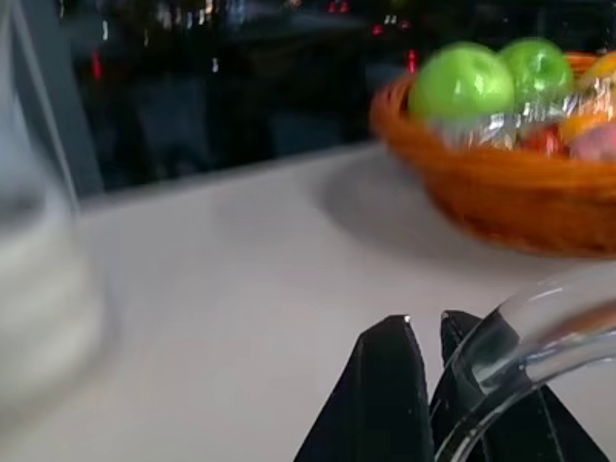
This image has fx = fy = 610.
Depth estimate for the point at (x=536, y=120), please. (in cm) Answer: 33.0 cm
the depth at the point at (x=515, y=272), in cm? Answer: 30.6 cm
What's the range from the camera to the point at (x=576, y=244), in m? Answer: 0.329 m
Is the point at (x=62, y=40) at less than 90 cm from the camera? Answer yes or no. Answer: yes
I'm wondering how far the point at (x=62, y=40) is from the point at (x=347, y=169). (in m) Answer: 0.318 m
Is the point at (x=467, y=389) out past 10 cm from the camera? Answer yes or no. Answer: no
